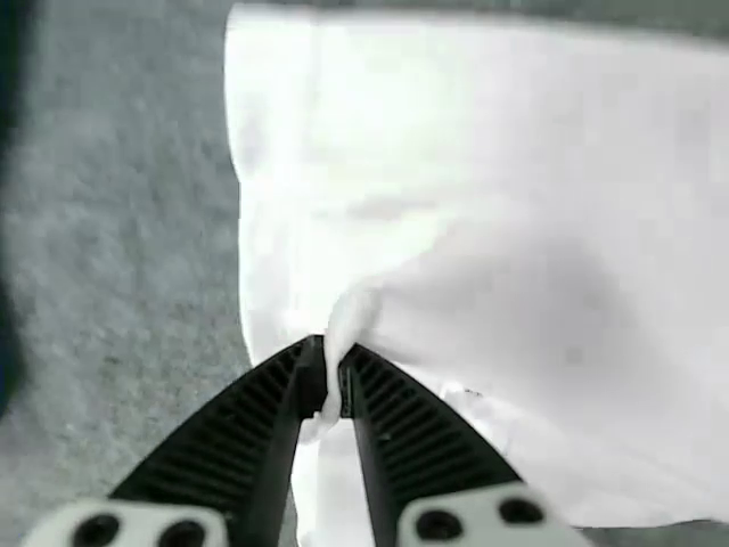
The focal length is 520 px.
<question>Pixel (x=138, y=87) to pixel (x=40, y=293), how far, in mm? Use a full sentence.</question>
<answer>From pixel (x=138, y=87) to pixel (x=40, y=293) it is 63 mm.</answer>
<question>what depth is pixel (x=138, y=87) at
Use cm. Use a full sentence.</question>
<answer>The camera is separated from pixel (x=138, y=87) by 12.4 cm.</answer>
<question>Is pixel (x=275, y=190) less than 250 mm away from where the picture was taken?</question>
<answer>yes</answer>
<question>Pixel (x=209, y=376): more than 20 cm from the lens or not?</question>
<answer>no</answer>
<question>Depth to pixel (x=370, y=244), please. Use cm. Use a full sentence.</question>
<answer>Along the camera's viewing axis, pixel (x=370, y=244) is 13.4 cm out.</answer>
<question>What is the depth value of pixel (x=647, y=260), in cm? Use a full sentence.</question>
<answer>The distance between the lens and pixel (x=647, y=260) is 13.6 cm.</answer>
